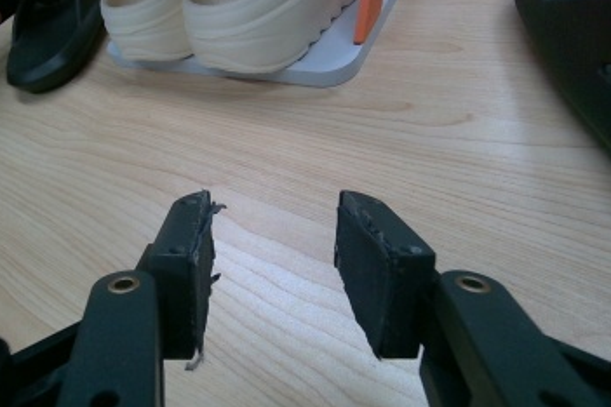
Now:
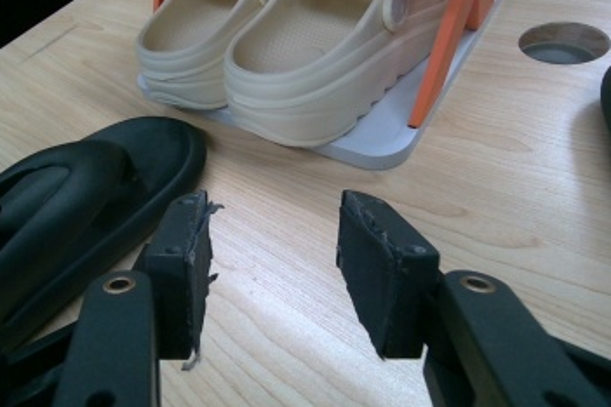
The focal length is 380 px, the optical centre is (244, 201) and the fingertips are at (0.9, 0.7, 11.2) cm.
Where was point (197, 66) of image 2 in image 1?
[159, 17]
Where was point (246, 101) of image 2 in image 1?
[204, 35]
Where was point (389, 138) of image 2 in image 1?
[338, 56]
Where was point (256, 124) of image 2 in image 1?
[217, 56]
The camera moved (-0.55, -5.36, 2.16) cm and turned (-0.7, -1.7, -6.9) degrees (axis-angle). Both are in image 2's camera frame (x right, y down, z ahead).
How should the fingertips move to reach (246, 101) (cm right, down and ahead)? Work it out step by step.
Same point in image 1: (204, 35)
Lens distortion: small
Corrected for the turn = (204, 35) rotated by (0.7, 1.7, 6.9) degrees = (236, 27)
Shift in y = 27 - 101 = -74 px
Pixels from centre = 27 - 201 = -174 px
Depth = (focal length * move down - pixels from centre * move ahead) / shift = (380 * (-5.36) - (-174) * 2.16) / (-74) = (-2036.8 - (-375.84)) / (-74) = -1660.96 / (-74) = 22.4 cm
Right of the camera = (x - centre x) * depth / focal length = (246 - 244) * 22.4 / 380 = 0.1 cm
Down from the camera = (y - centre y) * depth / focal length = (101 - 201) * 22.4 / 380 = -5.9 cm
Offset = (right, down, depth) - fingertips = (0.1, -5.9, 22.4) - (0.9, 0.7, 11.2) = (-0.8, -6.6, 11.2) cm
Between the fingers? no
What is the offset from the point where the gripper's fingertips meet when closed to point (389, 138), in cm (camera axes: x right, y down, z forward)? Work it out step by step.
Same point in image 1: (338, 56)
Lens distortion: small
Corrected for the turn = (338, 56) rotated by (0.7, 1.7, 6.9) degrees = (368, 63)
Shift in y = 63 - 138 = -75 px
Pixels from centre = 63 - 201 = -138 px
Depth = (focal length * move down - pixels from centre * move ahead) / shift = (380 * (-5.36) - (-138) * 2.16) / (-75) = (-2036.8 - (-298.08)) / (-75) = -1738.72 / (-75) = 23.2 cm
Right of the camera = (x - centre x) * depth / focal length = (389 - 244) * 23.2 / 380 = 8.9 cm
Down from the camera = (y - centre y) * depth / focal length = (138 - 201) * 23.2 / 380 = -3.8 cm
Offset = (right, down, depth) - fingertips = (8.9, -3.8, 23.2) - (0.9, 0.7, 11.2) = (8.0, -4.5, 12.0) cm
Between the fingers? no
